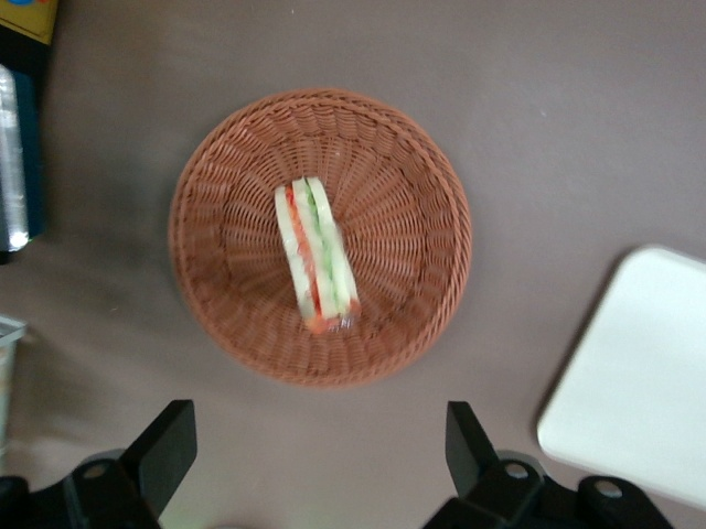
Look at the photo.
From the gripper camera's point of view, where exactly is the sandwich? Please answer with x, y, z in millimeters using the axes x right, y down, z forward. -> -35, -12, 378
